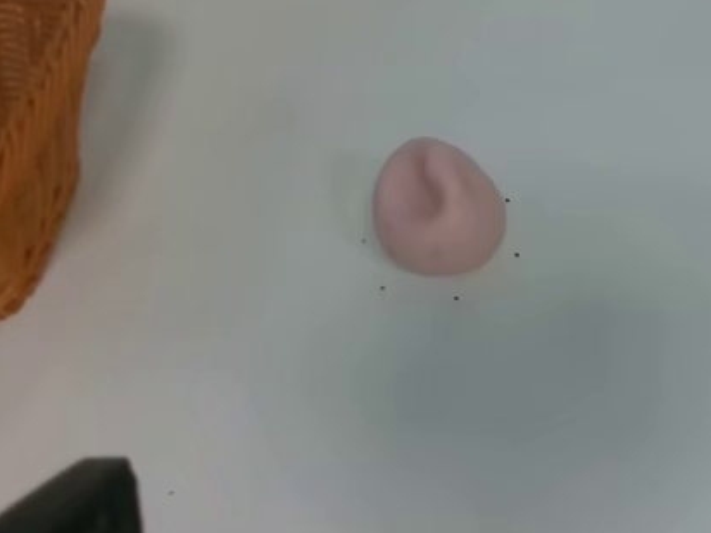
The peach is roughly 0.064m across.
